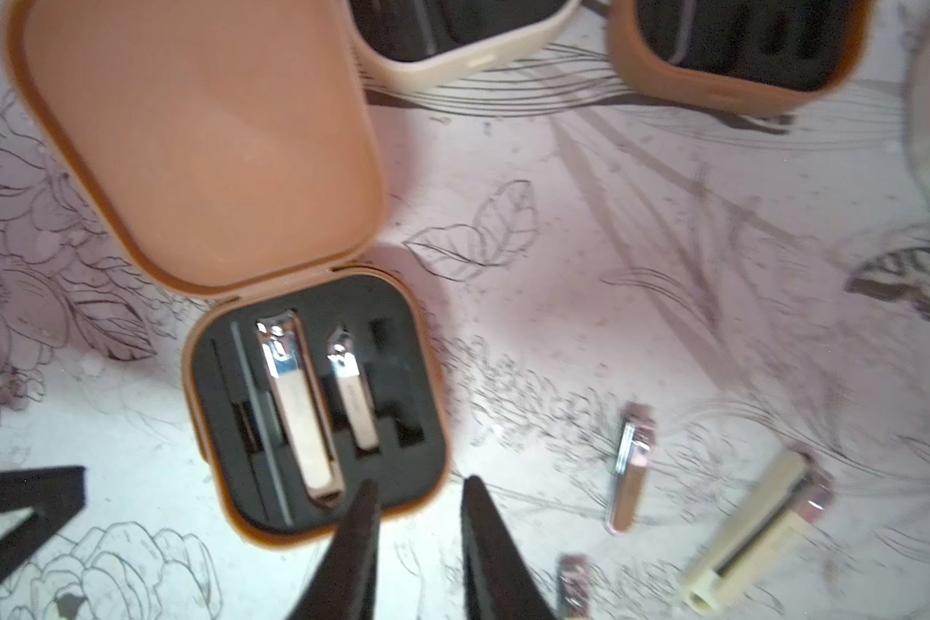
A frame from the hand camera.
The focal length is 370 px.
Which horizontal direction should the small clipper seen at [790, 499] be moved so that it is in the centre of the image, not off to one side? left
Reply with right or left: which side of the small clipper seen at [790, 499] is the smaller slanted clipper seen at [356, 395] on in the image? left
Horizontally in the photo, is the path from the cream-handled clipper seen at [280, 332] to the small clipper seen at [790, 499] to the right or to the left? right
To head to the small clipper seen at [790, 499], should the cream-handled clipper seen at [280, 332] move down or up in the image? down
